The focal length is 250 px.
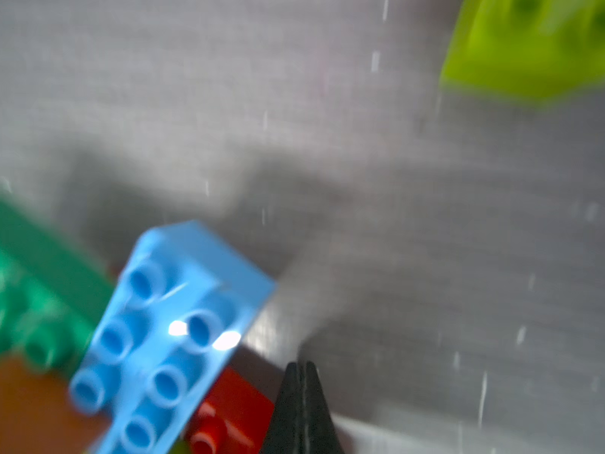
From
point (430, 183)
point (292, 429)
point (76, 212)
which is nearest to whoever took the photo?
point (292, 429)

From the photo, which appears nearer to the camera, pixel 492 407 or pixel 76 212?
pixel 492 407

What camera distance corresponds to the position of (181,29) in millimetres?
91

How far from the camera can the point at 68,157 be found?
0.346 ft

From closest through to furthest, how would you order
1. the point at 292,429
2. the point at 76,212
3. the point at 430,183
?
the point at 292,429
the point at 430,183
the point at 76,212

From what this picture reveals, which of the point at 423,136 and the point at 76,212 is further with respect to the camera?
the point at 76,212

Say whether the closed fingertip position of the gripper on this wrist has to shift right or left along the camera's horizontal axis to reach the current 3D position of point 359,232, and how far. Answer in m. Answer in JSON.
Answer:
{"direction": "right", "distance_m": 0.019}

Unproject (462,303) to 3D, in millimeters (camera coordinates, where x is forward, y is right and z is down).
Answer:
(86, 54, 24)

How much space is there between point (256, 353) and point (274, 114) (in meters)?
0.09

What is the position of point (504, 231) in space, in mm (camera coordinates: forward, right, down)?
(81, 65, 1)

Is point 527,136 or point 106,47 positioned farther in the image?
point 106,47

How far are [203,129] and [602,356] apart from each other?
5.94 inches

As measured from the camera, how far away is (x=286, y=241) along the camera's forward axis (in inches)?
3.69

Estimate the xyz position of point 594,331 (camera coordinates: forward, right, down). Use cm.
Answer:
(8.0, 9.3, 3.1)

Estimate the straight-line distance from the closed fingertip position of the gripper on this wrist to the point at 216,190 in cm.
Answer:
7.2

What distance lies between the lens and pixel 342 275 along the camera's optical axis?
0.09m

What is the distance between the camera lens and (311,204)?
9.1cm

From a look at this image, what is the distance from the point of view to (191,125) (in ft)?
0.31

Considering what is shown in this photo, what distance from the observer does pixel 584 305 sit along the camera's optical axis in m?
0.08

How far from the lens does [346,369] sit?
3.76 inches

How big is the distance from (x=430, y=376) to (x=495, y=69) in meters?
0.09

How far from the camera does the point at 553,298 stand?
81 millimetres

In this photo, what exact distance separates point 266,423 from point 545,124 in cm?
12.6

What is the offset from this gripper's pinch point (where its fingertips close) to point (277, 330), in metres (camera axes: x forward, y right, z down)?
(0.004, -0.011, -0.014)

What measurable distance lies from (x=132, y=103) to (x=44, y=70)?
1.65 inches

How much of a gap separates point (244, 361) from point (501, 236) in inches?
4.00
